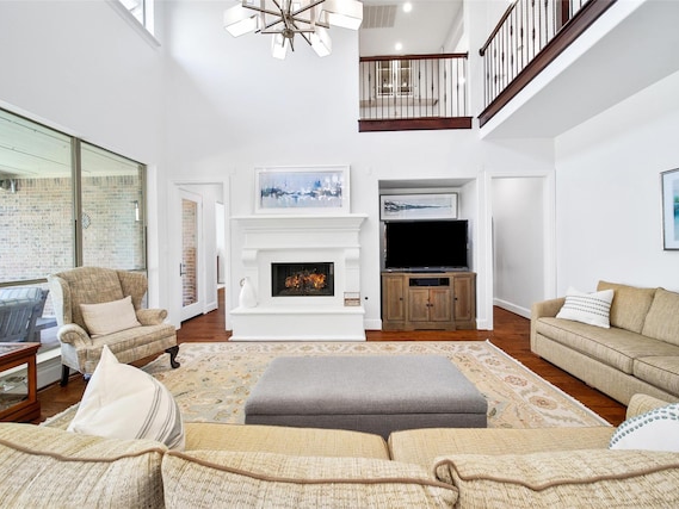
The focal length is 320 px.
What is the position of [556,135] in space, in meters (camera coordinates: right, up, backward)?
(2.98, 1.64, -4.34)

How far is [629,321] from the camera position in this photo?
283 centimetres

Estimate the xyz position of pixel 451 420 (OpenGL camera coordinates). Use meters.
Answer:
(0.60, -0.89, -1.70)

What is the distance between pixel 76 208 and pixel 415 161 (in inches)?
161

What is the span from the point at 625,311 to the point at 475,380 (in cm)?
152

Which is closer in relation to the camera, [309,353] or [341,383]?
[341,383]

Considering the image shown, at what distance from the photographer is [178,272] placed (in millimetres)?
4829

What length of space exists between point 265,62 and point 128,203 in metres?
2.74

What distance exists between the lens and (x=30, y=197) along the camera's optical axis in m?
2.89

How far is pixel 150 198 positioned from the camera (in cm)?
445

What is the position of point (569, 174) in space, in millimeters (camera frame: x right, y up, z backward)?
(3041, 1053, -4174)

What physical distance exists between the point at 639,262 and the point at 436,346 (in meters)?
2.18

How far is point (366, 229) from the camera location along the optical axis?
4579mm

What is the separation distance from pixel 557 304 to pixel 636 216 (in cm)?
114

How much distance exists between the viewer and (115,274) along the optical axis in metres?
3.30

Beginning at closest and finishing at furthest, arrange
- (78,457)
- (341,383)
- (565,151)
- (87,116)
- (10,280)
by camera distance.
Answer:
(78,457) → (341,383) → (10,280) → (87,116) → (565,151)

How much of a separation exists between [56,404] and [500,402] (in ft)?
11.3

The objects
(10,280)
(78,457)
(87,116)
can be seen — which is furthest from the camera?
(87,116)

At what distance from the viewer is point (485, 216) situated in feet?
14.7

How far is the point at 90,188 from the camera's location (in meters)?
3.51

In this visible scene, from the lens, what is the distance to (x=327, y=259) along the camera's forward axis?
4572 mm

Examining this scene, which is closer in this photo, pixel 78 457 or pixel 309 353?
pixel 78 457

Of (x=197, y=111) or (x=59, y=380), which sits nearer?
(x=59, y=380)
